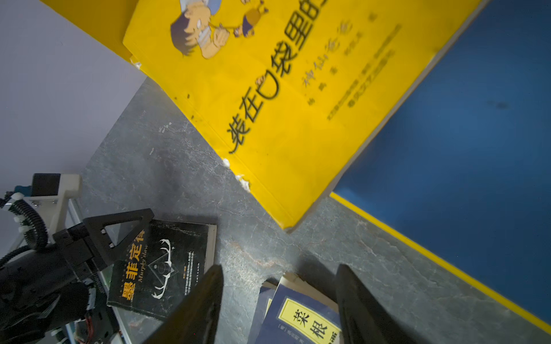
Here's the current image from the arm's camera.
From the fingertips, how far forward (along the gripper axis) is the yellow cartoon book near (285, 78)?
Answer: About 49 millimeters
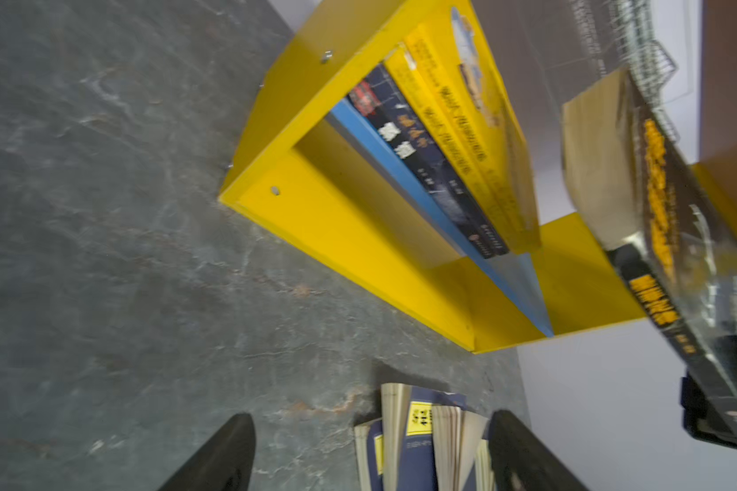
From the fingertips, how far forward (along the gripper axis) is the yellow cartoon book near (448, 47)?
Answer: About 173 millimeters
